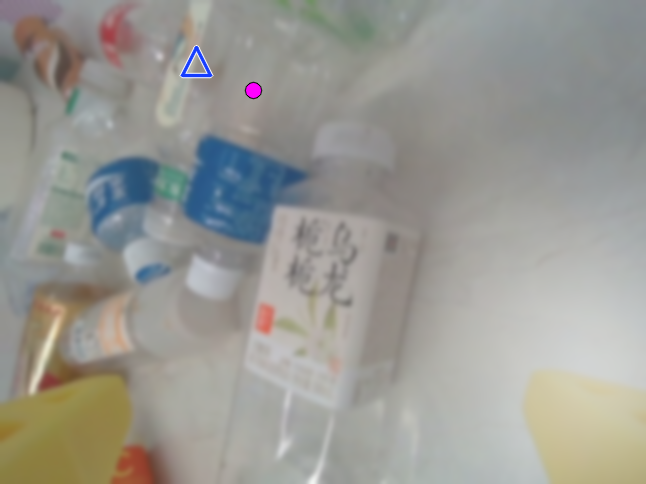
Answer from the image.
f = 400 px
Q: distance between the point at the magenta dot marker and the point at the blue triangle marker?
Straight line: 5.3 cm.
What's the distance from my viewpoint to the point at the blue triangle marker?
About 23.4 cm from the camera.
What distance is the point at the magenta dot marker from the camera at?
About 21.0 cm.
